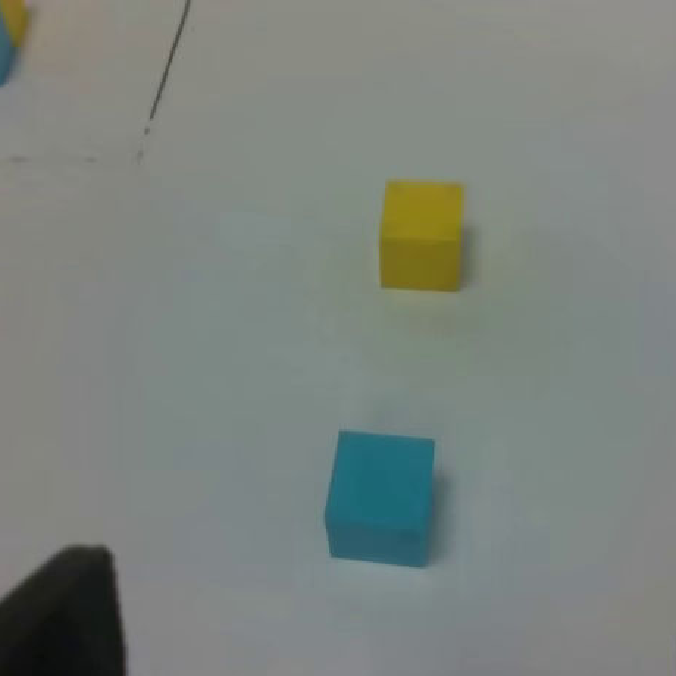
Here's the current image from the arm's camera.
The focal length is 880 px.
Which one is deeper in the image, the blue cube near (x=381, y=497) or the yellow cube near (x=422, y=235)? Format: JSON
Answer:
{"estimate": "yellow cube"}
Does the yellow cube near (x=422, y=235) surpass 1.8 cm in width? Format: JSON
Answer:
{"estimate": true}
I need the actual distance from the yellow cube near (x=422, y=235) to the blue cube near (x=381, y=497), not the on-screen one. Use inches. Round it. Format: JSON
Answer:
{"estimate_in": 6}
